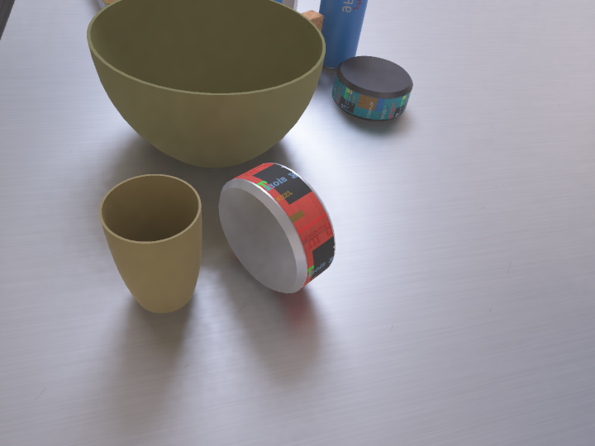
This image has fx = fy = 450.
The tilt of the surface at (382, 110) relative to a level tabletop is 90°.
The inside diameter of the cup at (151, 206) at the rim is 5.2 centimetres.
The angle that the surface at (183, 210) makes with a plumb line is 2°.
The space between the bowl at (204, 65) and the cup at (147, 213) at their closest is 6.3 centimetres.
